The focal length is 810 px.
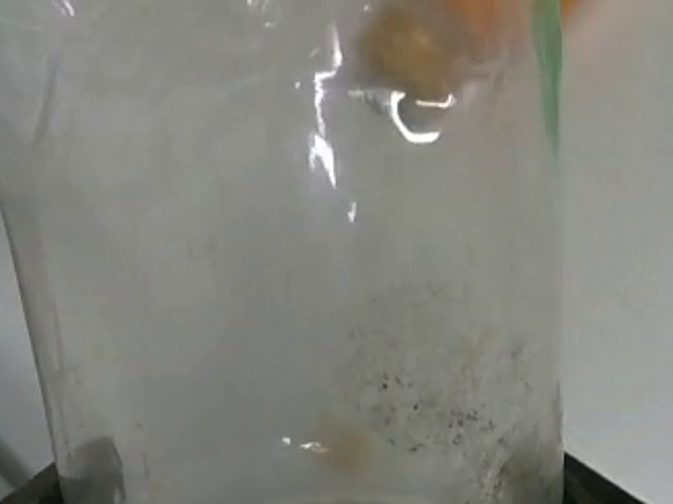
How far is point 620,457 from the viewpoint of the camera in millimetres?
256

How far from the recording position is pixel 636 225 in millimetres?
285

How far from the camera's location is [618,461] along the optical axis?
0.839ft

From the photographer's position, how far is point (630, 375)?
0.265 meters

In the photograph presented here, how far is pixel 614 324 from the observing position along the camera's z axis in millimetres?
273

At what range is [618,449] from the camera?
0.844ft

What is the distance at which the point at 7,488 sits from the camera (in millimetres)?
286

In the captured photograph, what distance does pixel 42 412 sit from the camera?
295mm

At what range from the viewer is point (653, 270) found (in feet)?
0.910
